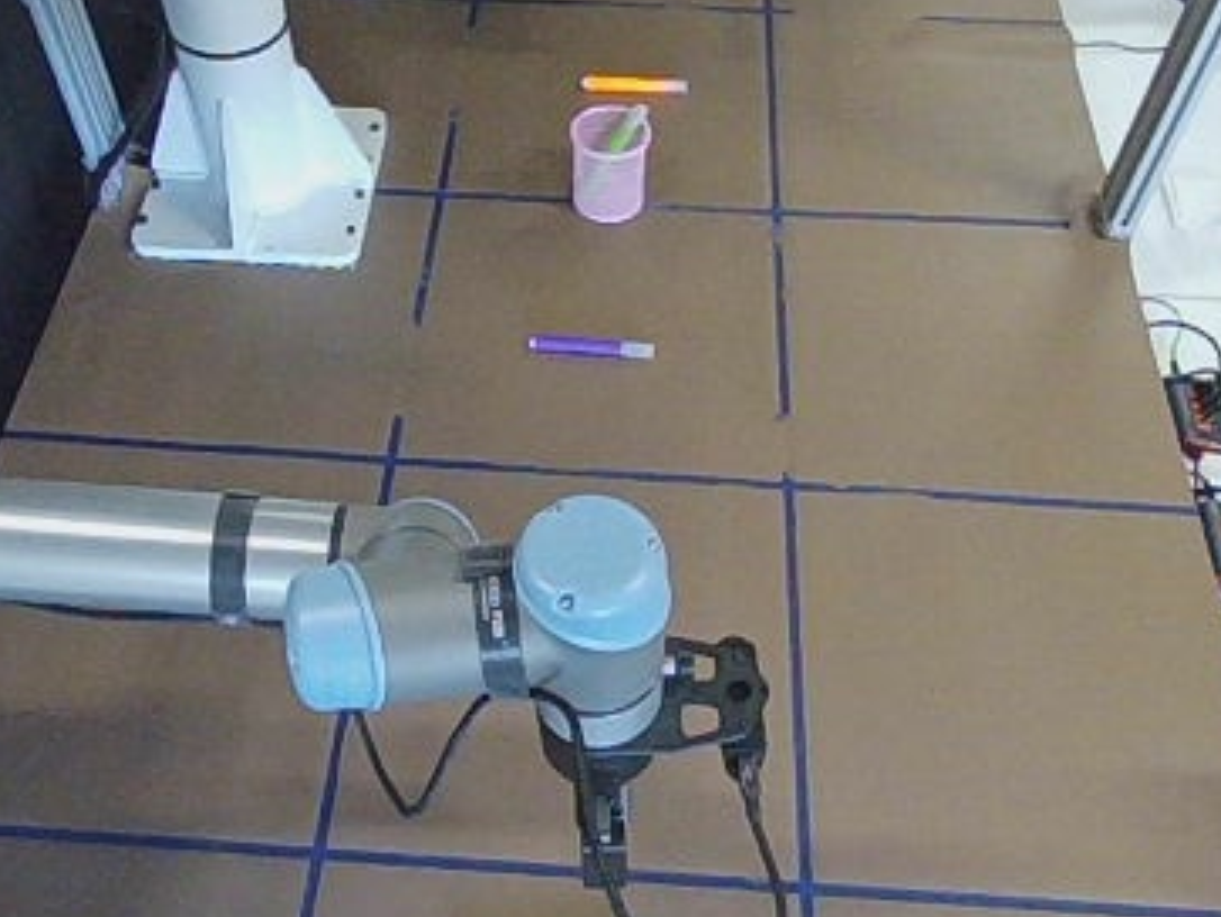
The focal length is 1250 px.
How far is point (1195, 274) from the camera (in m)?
1.55
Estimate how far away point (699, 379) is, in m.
1.31
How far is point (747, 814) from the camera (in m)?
1.05
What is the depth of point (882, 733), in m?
1.09
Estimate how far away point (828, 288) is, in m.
1.40
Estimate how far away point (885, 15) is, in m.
1.69
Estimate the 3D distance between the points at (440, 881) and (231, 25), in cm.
85.4
